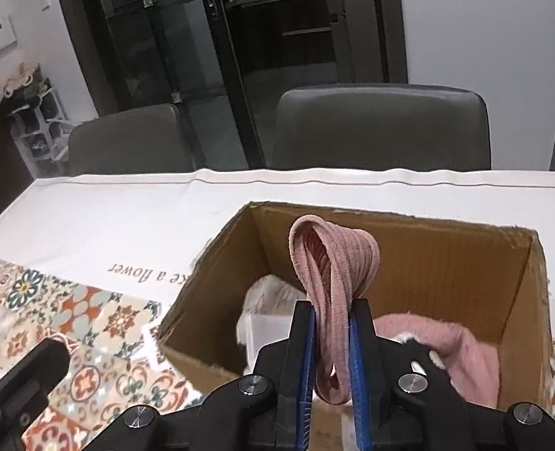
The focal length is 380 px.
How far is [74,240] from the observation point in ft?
2.052

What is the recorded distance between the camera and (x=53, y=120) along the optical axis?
1.754 metres

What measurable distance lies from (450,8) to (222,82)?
101.8 centimetres

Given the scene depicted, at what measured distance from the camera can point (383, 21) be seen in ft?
3.593

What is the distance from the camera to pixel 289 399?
8.1 centimetres

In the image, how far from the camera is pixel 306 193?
564mm

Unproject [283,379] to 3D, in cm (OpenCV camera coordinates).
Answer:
(0.1, 3.8, 8.8)

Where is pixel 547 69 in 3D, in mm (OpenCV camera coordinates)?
(909, -538, 967)

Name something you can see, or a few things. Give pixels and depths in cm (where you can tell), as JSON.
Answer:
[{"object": "pink ribbed cloth band", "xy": [333, 274]}, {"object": "open cardboard box", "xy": [526, 280], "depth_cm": 21.9}]

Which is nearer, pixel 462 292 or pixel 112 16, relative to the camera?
pixel 462 292

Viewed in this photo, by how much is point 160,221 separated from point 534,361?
0.555m

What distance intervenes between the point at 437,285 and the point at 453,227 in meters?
0.061

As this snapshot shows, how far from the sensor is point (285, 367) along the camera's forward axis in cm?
9.2

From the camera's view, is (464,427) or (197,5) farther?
(197,5)

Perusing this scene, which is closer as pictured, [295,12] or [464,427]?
[464,427]

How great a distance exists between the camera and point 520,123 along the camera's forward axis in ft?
3.742

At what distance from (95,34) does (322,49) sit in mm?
2032

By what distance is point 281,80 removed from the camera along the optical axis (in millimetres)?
3047
